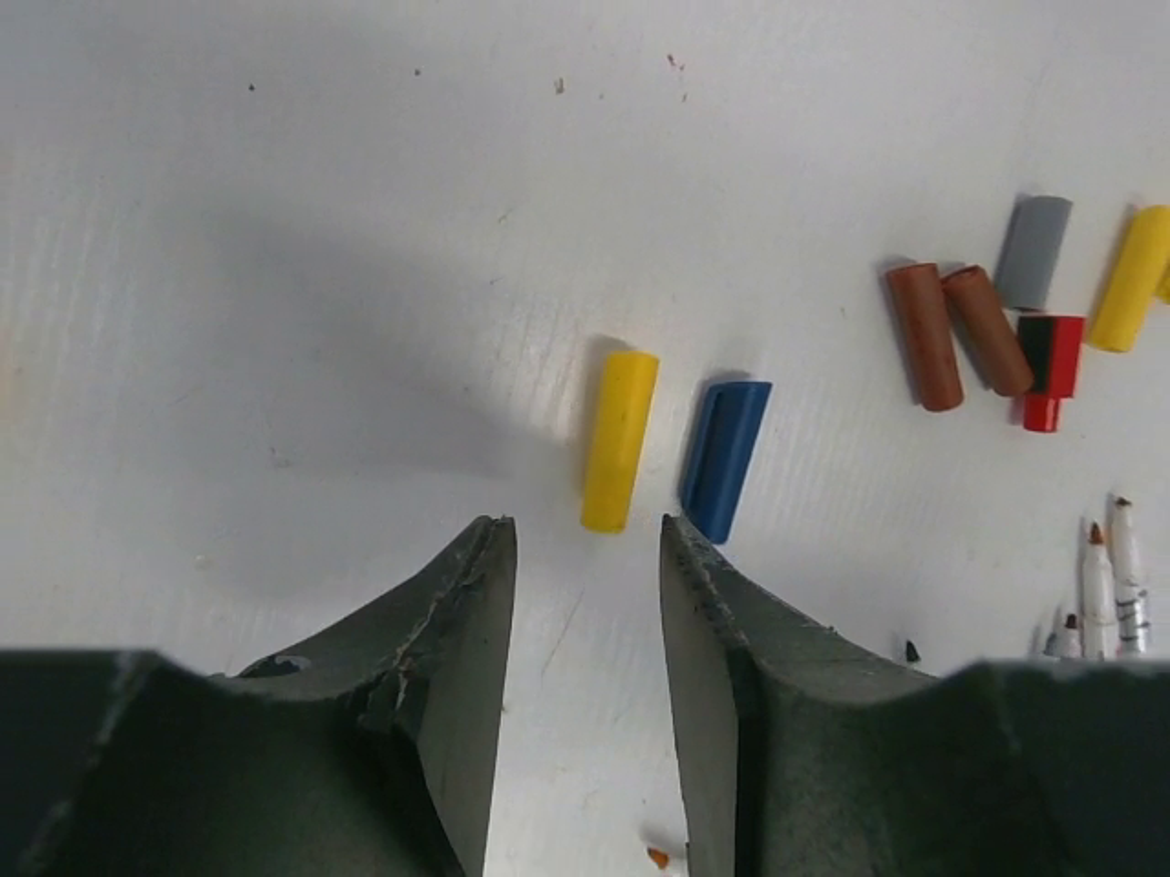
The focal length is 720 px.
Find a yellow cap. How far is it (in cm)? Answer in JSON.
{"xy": [618, 439], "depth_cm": 16.1}
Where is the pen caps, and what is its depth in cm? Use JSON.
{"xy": [989, 331], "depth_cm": 19.2}
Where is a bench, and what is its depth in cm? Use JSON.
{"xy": [275, 220], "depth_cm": 13.9}
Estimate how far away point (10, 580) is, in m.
0.137
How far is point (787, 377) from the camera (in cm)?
18.5
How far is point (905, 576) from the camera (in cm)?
21.4
